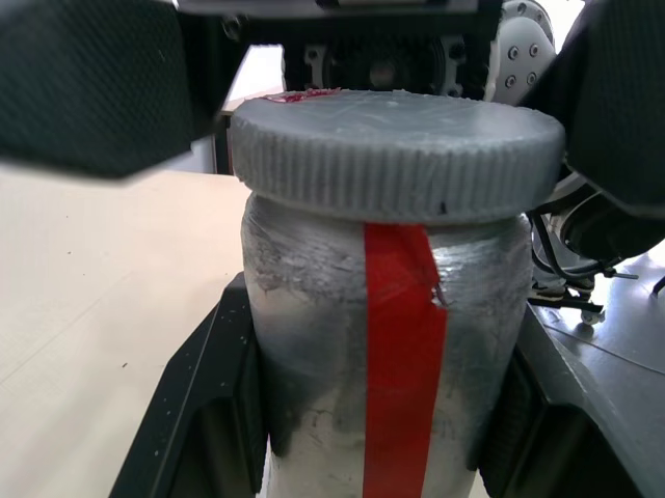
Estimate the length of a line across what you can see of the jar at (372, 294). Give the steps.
Physical span: about 4.2 cm
Edges: (249, 294), (527, 294)
Span in the image = 527 - 249 = 278 px
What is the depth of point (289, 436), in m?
0.07
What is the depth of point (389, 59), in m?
0.11
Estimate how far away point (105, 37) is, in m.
0.07
